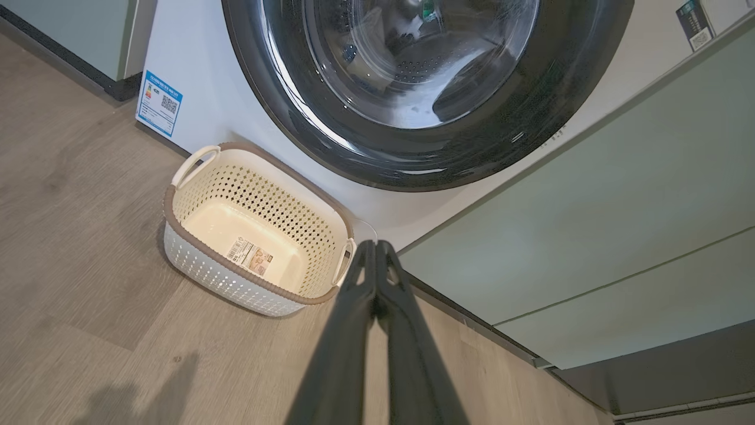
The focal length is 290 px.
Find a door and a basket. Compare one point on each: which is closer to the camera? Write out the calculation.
Door: at (413, 160), depth ≈ 47.1 cm
Basket: at (236, 200), depth ≈ 60.1 cm
Comparison: 47.1 < 60.1
Closer: door
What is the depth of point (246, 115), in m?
0.504
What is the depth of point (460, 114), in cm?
43.1
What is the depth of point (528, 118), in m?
0.396
